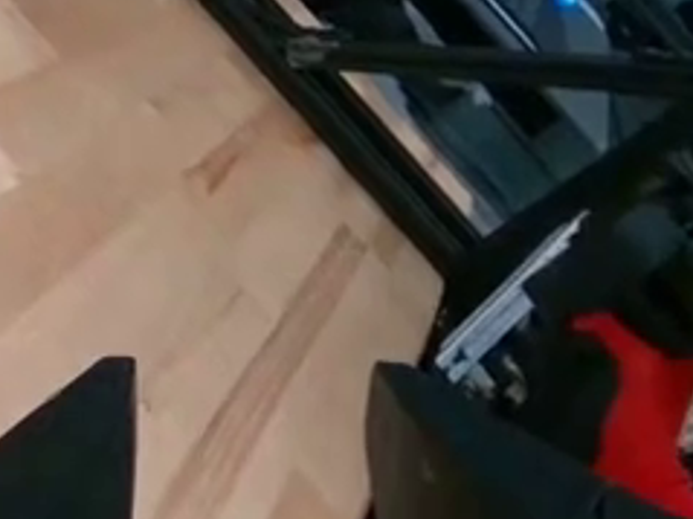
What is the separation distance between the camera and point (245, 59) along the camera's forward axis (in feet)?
2.261

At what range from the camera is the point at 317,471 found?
0.475 metres

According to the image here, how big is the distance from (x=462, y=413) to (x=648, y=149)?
604 mm

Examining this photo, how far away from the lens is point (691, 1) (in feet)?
11.135

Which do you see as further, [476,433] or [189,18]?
[189,18]

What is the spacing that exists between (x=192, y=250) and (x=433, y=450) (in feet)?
1.373

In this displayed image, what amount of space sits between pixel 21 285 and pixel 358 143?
372mm

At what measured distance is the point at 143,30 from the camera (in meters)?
0.593

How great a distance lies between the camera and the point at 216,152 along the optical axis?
22.63 inches

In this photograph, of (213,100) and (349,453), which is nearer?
(349,453)

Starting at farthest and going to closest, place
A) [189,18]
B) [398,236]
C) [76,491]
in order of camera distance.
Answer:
[398,236] > [189,18] > [76,491]

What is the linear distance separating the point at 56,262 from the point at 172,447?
3.82 inches

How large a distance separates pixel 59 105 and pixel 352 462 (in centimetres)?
24.3

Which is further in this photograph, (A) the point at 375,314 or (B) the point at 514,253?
(B) the point at 514,253

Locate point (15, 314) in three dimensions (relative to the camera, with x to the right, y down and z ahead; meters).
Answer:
(-0.136, 0.023, 0.370)

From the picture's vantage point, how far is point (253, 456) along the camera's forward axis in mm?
442

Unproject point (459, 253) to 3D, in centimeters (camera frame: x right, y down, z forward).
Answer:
(8.0, -0.5, 73.9)

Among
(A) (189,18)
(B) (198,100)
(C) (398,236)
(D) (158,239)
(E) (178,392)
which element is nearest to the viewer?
(E) (178,392)

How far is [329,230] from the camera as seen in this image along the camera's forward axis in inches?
25.02

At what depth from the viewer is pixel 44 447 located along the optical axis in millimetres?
76

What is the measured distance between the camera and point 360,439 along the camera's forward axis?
0.521 meters

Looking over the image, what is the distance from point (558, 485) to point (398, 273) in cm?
60.3

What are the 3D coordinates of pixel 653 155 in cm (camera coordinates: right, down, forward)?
(19.5, -6.9, 66.2)
